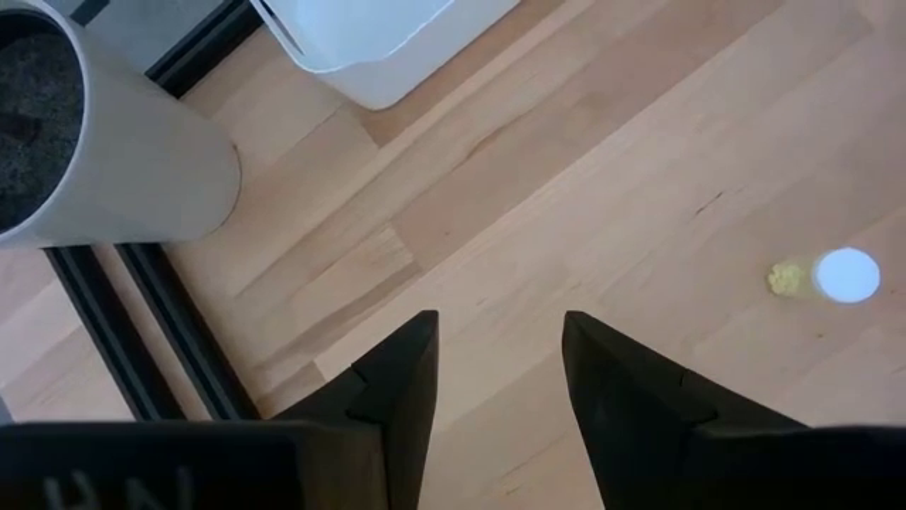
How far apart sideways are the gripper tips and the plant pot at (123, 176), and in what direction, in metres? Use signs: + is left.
0.194
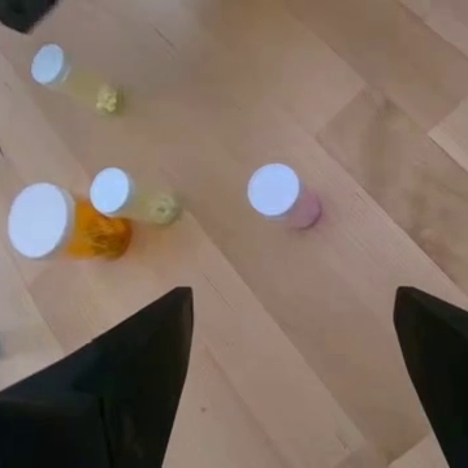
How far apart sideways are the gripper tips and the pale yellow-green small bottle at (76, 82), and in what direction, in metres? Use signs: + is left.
0.132
